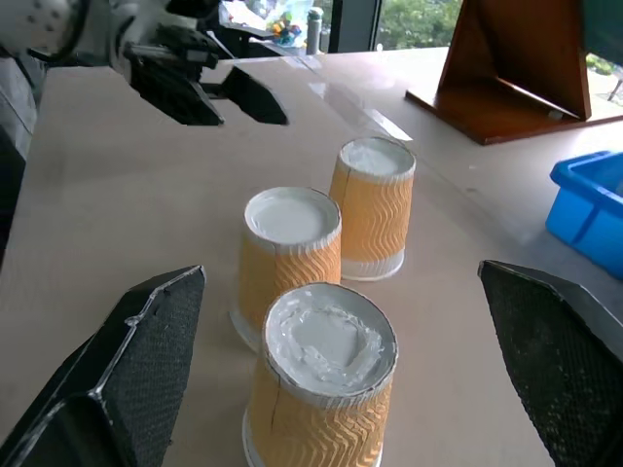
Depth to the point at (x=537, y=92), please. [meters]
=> 0.560 meters
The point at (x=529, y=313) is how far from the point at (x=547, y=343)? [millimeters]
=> 8 millimeters
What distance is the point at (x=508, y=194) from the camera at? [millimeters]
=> 386 millimeters
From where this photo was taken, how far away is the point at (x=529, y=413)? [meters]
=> 0.079 meters
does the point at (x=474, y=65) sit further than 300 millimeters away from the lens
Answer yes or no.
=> yes
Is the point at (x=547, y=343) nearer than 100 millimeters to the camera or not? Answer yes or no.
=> yes
